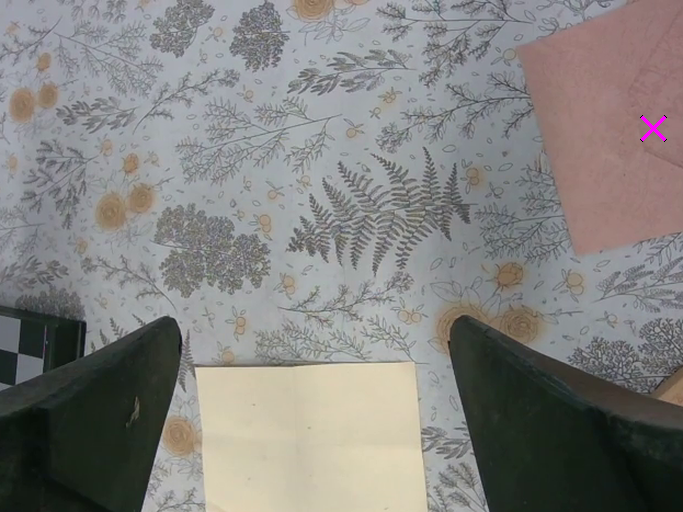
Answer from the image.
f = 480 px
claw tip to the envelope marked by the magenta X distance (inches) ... 12.6
